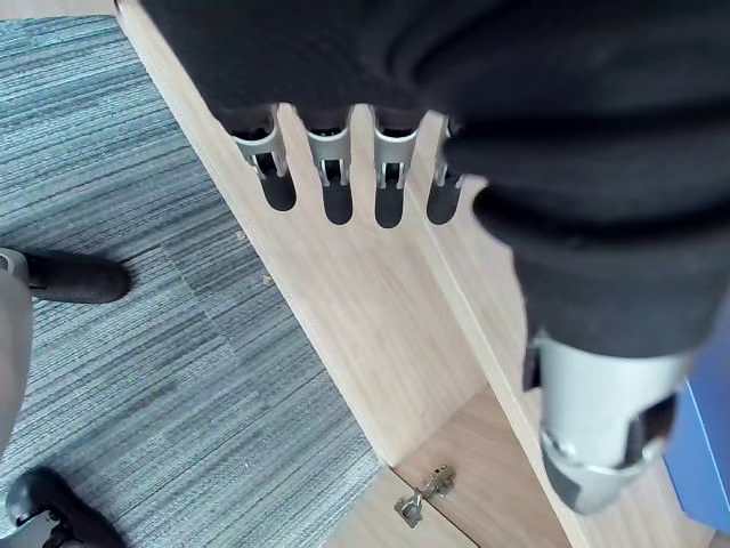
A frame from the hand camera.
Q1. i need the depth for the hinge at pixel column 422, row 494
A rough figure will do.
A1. About 0.52 m.

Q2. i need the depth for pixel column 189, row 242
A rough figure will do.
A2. About 0.55 m.

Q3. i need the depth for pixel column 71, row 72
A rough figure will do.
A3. About 0.49 m.

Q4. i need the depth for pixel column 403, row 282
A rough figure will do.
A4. About 0.63 m.

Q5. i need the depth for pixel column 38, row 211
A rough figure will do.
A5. About 0.47 m.

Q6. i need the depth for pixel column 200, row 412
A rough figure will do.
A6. About 0.54 m.

